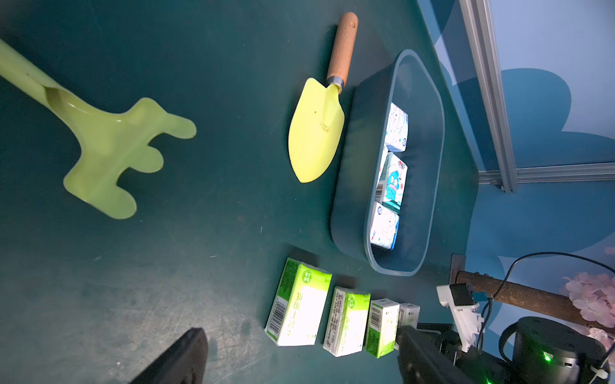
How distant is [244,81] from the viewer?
188 millimetres

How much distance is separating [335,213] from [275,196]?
7.7cm

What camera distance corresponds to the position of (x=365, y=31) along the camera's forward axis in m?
0.290

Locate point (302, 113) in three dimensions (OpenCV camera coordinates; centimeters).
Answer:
(-0.1, -8.9, 22.1)

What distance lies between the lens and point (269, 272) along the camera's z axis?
217 millimetres

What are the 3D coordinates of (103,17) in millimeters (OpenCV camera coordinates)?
(-120, -106, 130)

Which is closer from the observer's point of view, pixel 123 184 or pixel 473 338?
pixel 123 184

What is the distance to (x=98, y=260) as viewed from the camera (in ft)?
0.444

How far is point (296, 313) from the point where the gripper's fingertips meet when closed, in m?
0.122

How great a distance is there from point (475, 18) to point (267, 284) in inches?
20.77

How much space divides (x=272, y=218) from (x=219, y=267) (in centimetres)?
6.3

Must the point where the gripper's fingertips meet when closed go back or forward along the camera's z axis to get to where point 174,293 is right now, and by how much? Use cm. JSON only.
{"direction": "forward", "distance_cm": 6.9}

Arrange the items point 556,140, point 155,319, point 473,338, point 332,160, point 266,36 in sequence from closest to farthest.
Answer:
1. point 155,319
2. point 266,36
3. point 332,160
4. point 473,338
5. point 556,140

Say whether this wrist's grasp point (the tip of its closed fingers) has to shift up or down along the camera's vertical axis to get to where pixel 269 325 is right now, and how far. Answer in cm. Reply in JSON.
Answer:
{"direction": "down", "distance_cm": 6.0}

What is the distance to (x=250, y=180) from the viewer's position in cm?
19.8

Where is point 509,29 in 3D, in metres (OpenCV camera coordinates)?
(0.395, -0.316, 0.412)

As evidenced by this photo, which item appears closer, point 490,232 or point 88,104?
point 88,104

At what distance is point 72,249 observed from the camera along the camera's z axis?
0.419 ft

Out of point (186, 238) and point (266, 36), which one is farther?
point (266, 36)

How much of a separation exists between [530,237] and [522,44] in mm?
541

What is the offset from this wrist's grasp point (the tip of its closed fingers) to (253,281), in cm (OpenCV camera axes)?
(-4.8, 1.8, 11.1)

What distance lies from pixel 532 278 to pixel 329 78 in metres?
0.835

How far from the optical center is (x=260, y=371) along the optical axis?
0.218 meters

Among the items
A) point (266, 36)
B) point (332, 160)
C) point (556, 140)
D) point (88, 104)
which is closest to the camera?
point (88, 104)

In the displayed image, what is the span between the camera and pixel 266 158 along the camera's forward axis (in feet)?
0.681

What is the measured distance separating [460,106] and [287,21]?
578 mm

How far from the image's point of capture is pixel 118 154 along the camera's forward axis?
5.33 inches
